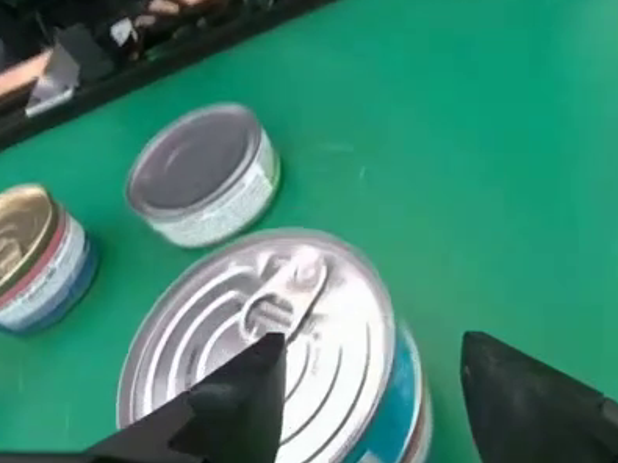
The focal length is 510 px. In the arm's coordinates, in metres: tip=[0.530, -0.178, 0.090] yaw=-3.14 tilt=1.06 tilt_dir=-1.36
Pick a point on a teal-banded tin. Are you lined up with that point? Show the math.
Teal-banded tin: pixel (332, 373)
Spot straight below the gripper: (414, 407)
Error right in the image ≈ -0.018 m
Error up in the image ≈ 0.007 m
Image right, in the arm's axes = (cos(yaw), sin(yaw)) = (cos(-3.14), sin(-3.14)) = (-1.000, -0.002)
Image up, in the arm's axes = (-sin(yaw), cos(yaw)) = (0.002, -1.000)
Move = error right × image right + error up × image up = -0.018 × (-1.000, -0.002) + 0.007 × (0.002, -1.000) = (0.018, -0.007) m
Goal = tip + move = (0.530, -0.178) + (0.018, -0.007) = (0.548, -0.185) m
Distance to move = √(0.018² + (-0.007)²) = 0.019 m
Lined up (within 0.02 m)? 0.019 < 0.02, so yes
